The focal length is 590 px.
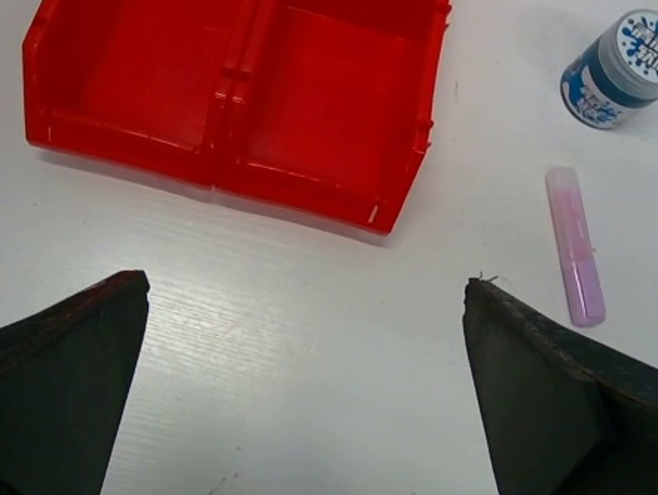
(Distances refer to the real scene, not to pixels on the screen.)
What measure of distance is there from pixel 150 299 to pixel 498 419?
0.976 ft

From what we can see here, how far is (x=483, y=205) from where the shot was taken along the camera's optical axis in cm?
43.2

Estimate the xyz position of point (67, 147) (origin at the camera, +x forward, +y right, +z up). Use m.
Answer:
(0.362, -0.165, 0.063)

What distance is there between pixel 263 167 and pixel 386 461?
0.665 ft

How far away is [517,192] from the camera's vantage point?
43.9 centimetres

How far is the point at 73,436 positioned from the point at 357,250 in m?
0.307

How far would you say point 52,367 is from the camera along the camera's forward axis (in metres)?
0.101

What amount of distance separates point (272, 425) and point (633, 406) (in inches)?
12.80

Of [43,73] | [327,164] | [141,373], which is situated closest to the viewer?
[43,73]

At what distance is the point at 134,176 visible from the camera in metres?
0.393

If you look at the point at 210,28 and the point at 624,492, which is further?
the point at 210,28

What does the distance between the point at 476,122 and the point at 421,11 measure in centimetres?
9.6

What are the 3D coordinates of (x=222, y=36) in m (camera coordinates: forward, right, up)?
(0.422, -0.079, 0.155)

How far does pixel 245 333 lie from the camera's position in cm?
38.2

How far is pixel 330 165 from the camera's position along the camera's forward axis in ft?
1.368

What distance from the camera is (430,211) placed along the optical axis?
1.388 ft

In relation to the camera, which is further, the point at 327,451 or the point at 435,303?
the point at 435,303

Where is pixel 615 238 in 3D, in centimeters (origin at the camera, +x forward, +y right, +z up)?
(44.4, 21.8, 0.7)

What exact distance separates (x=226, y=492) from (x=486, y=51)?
37.6 cm

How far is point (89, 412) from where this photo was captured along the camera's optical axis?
0.117 meters

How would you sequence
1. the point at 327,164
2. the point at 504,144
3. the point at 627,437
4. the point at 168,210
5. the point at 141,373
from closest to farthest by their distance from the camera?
the point at 627,437 < the point at 141,373 < the point at 168,210 < the point at 327,164 < the point at 504,144

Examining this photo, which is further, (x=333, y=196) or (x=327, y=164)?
(x=327, y=164)

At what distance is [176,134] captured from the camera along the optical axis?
40.2 cm
